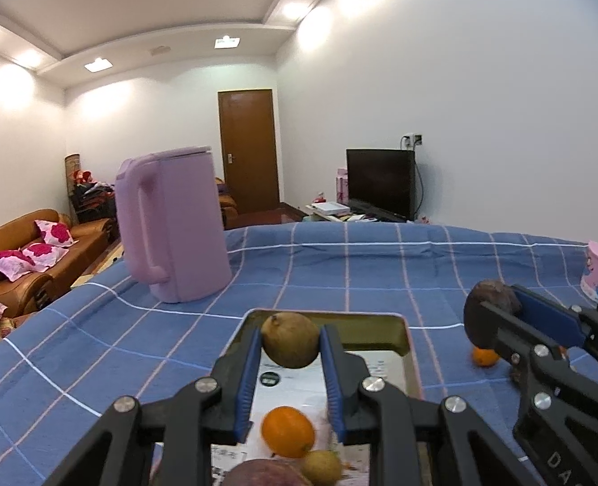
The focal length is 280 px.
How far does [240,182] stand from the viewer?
4267 millimetres

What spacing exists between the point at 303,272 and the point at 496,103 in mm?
1339

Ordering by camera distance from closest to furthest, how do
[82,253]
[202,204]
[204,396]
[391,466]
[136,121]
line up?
[391,466], [204,396], [202,204], [82,253], [136,121]

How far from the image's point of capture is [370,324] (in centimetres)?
23.8

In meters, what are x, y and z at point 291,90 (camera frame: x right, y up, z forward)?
(-0.091, 2.180, 3.455)

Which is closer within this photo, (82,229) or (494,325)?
(494,325)

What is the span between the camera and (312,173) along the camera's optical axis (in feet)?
10.949

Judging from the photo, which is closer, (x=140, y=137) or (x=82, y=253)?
(x=82, y=253)

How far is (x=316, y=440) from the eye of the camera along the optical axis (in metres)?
0.158

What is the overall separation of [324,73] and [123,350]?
9.976 ft

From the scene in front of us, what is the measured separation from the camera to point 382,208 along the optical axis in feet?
6.123

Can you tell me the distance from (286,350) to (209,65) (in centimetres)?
470.9

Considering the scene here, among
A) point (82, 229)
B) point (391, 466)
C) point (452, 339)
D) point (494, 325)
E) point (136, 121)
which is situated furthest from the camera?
point (136, 121)

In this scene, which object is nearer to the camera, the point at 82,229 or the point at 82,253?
the point at 82,253

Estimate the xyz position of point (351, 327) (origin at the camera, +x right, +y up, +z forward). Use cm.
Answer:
(5.0, -7.9, 24.4)

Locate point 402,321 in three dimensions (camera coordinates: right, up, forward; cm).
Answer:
(9.2, -6.8, 22.2)

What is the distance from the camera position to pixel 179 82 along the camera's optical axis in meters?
3.451

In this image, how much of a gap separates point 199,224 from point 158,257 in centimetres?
7.4

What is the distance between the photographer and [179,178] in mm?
327

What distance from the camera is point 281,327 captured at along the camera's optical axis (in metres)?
0.117

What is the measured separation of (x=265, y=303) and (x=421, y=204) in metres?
1.613

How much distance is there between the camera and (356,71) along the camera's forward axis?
200.4cm

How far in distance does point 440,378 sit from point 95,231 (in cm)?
343.6
